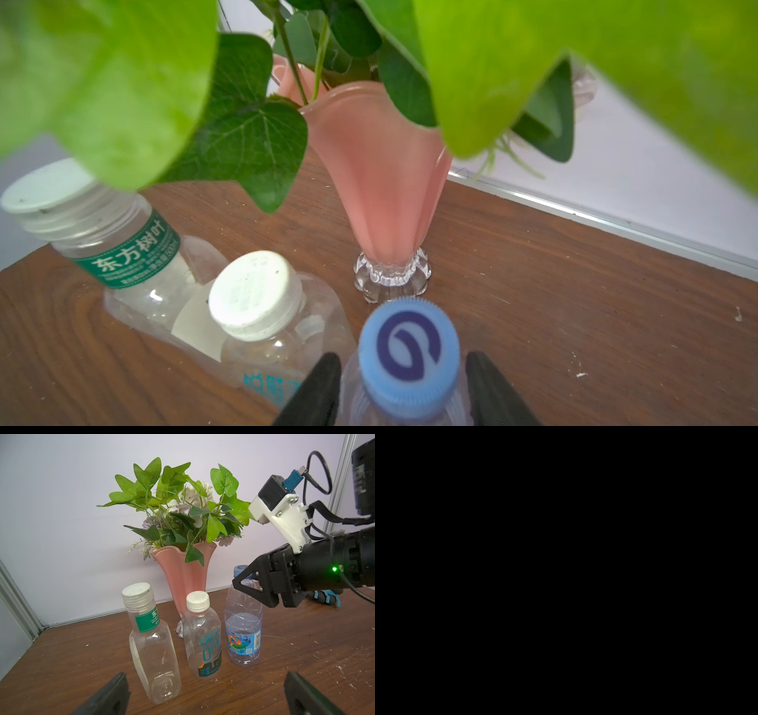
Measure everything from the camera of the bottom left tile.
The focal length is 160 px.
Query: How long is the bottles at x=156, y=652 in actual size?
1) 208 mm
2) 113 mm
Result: 1
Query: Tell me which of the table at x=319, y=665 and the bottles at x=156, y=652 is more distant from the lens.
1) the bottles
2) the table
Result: 2
